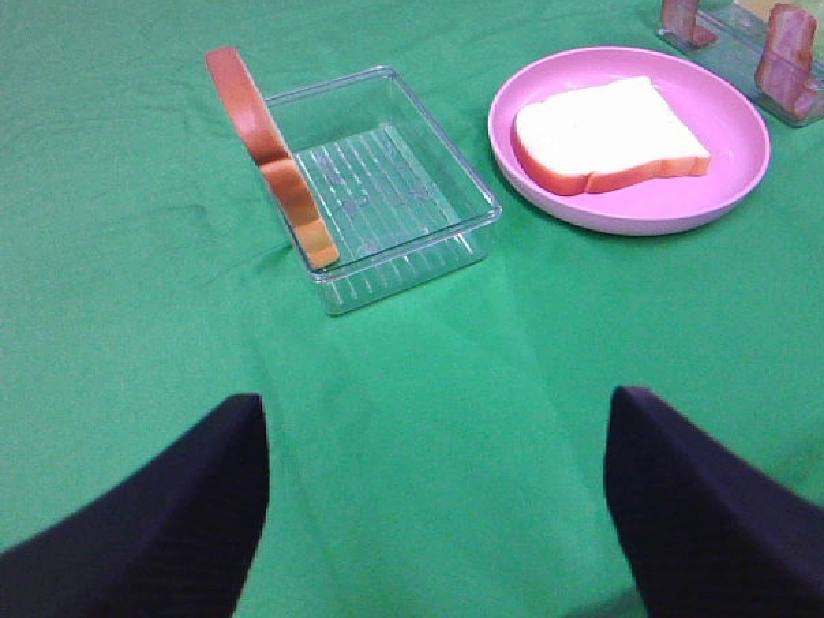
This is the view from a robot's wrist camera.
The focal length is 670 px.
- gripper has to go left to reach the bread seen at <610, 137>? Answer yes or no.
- No.
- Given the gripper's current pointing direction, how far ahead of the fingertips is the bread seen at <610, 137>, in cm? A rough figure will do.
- 42 cm more.
